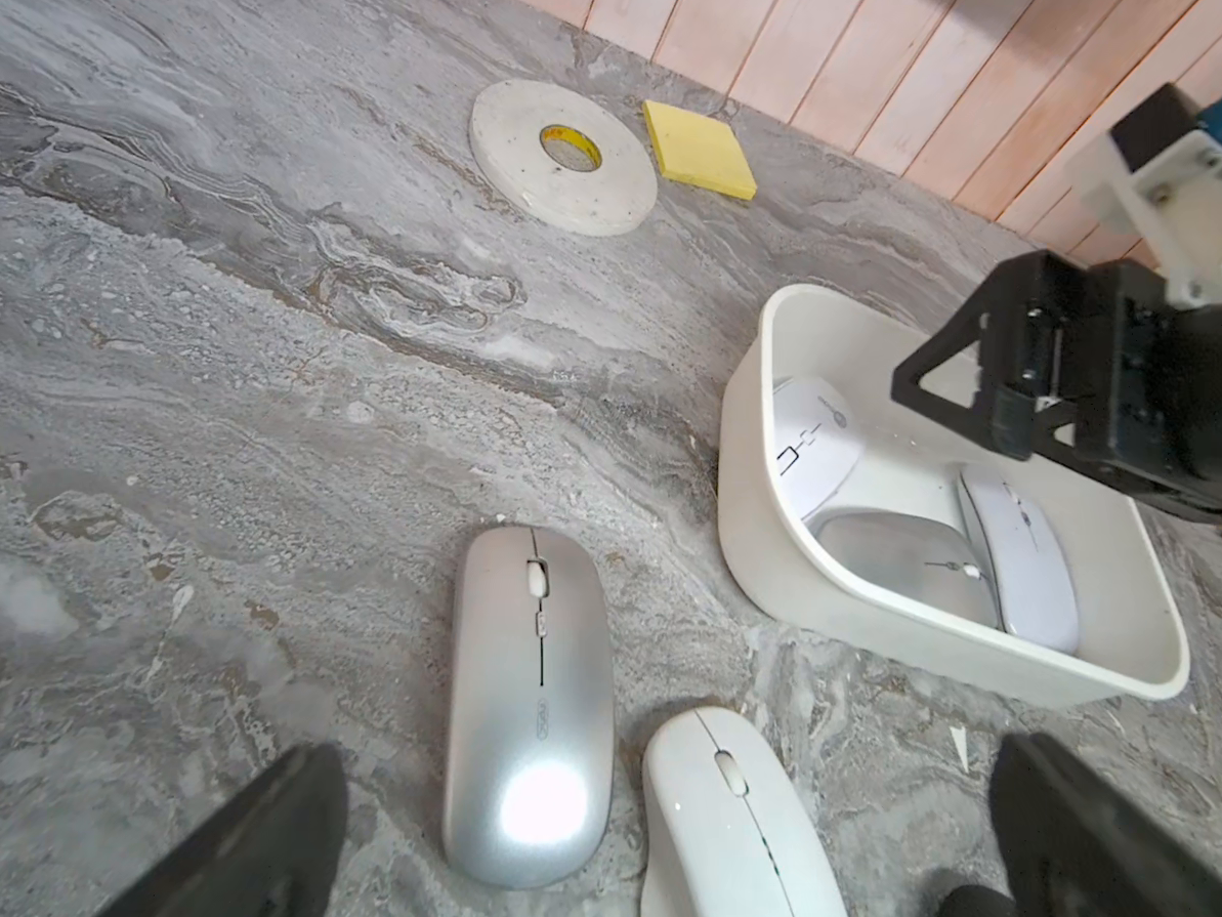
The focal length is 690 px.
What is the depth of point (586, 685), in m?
0.231
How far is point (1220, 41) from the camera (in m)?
0.623
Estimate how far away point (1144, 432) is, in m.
0.207
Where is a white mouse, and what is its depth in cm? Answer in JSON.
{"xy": [736, 902], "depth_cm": 20.9}
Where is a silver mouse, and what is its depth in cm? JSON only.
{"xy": [525, 790], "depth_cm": 20.8}
